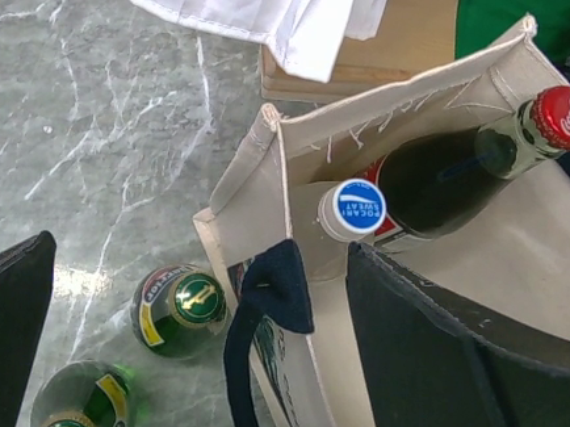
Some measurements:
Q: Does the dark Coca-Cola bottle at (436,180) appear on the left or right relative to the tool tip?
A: right
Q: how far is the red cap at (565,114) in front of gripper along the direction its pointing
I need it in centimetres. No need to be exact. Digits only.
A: 8
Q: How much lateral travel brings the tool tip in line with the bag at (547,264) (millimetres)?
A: 201 right
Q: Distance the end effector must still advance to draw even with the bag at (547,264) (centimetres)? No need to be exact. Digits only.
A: 8
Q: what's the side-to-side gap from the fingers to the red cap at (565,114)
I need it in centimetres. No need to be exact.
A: 15 right
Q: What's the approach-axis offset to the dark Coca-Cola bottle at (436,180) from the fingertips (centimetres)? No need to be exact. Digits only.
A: 10
